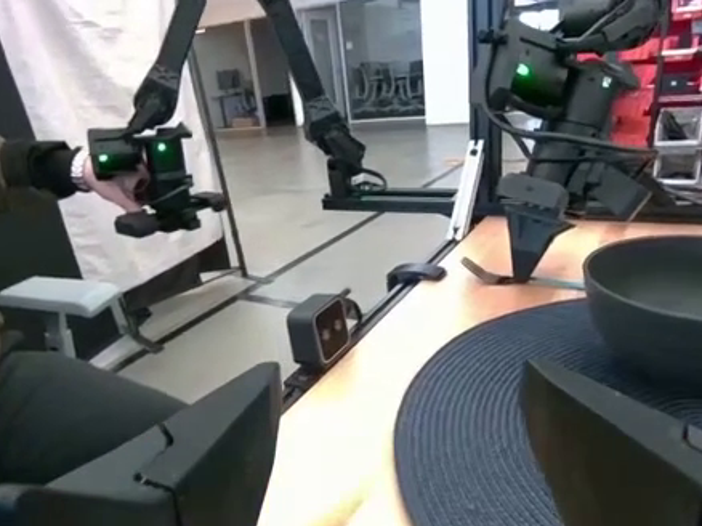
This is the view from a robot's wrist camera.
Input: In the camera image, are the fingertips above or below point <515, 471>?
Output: Above
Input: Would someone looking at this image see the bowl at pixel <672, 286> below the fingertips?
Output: Nope
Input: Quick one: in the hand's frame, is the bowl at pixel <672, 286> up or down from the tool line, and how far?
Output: Down 79mm
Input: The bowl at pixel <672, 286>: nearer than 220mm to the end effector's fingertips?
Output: Nope
